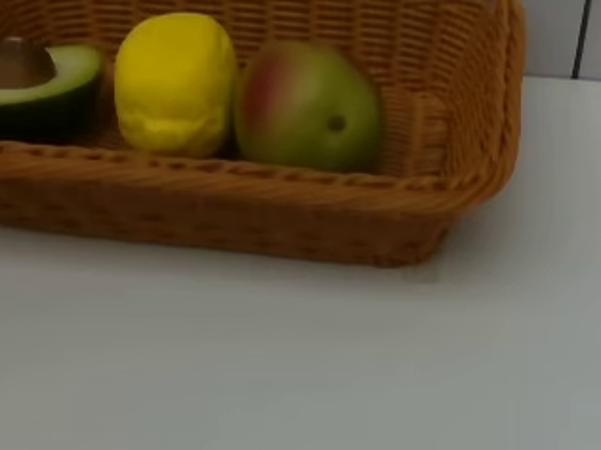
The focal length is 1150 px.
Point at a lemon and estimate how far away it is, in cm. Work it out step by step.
Pixel: (176, 67)
Endpoints: (115, 85), (233, 85)
Apparent size = 233 - 115 = 118 px
Physical size ≈ 5.3 cm
Distance from the camera = focal length * physical size / apparent size = 1150 * 5.3 / 118 = 51.7 cm
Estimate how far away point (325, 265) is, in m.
0.535
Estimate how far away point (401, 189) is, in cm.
47.6
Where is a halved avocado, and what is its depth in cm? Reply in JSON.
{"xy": [50, 111], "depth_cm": 54.3}
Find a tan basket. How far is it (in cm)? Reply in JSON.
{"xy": [435, 35], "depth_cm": 60.3}
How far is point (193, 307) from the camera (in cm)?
51.3
